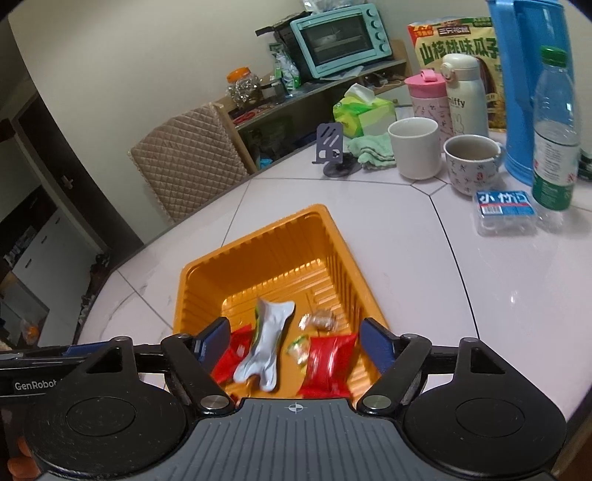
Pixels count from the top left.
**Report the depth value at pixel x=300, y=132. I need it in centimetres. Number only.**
141.0

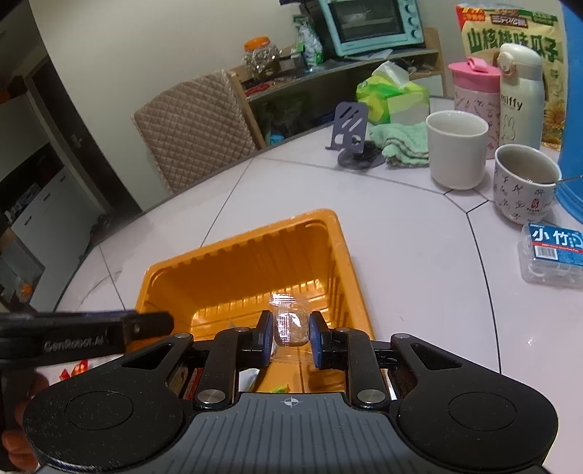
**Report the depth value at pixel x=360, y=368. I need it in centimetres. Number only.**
7.0

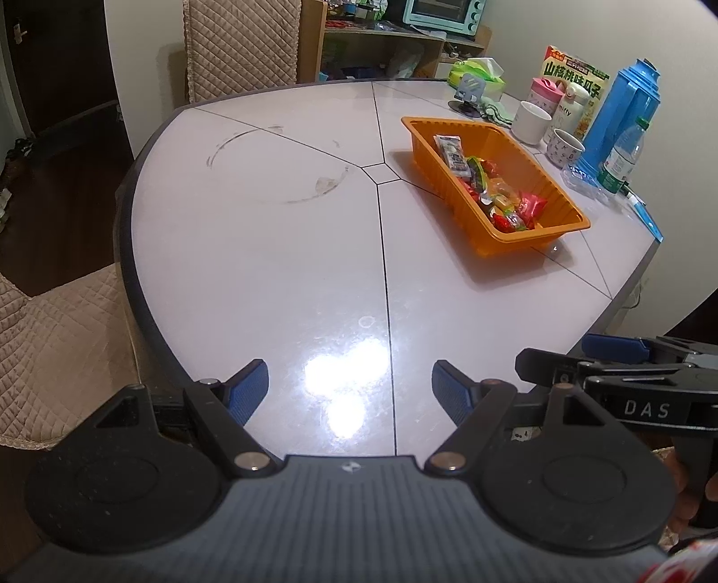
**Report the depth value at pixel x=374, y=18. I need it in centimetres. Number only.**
101.3

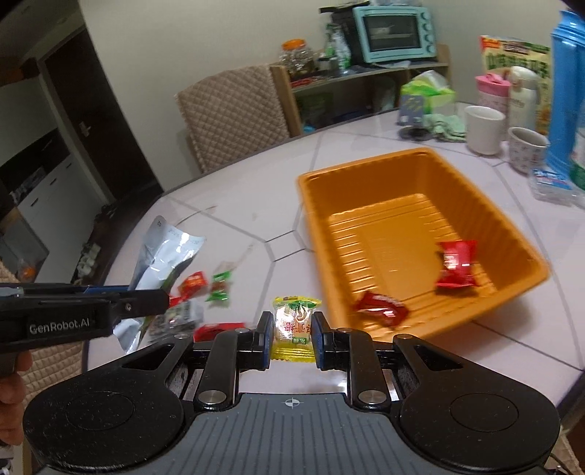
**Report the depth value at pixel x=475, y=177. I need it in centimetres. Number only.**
38.9

